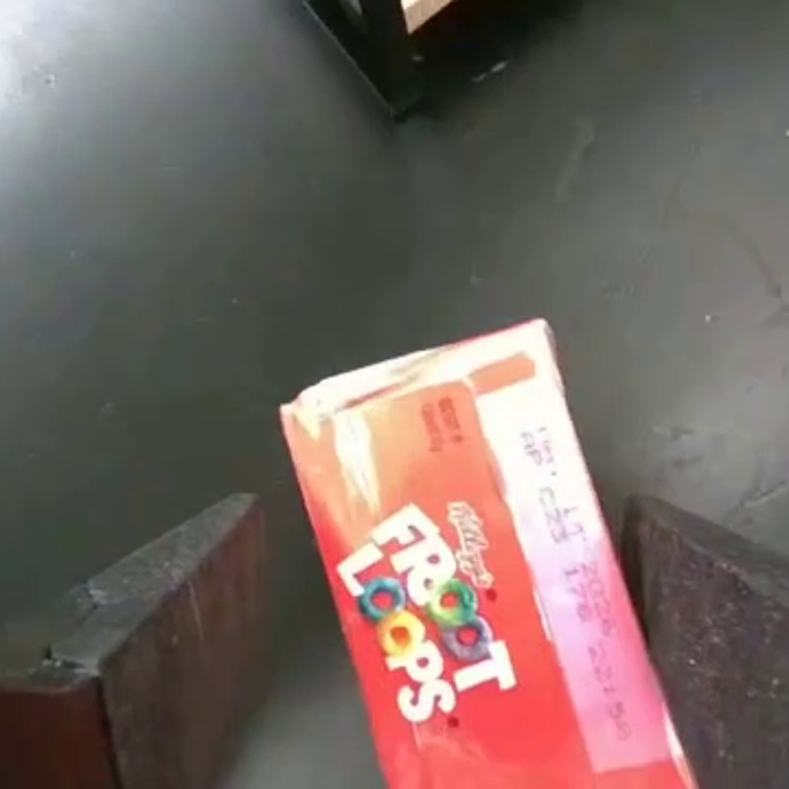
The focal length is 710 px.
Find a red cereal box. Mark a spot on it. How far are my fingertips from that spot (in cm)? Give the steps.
Where the fingertips would meet: at (444, 525), depth ≈ 11.0 cm
Red cereal box: at (492, 632), depth ≈ 10.2 cm
Ahead = object depth - fingertip depth = 10.2 - 11.0 = -0.8 cm
Right of the fingertips ≈ 0.6 cm
Down from the fingertips ≈ 1.4 cm
Total distance = sqrt(ahead^2 + right^2 + down^2) = sqrt((-0.8)^2 + 0.6^2 + 1.4^2) = 1.7 cm
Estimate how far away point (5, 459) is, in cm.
24.6
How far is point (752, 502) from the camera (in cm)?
21.3
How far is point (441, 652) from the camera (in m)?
0.103
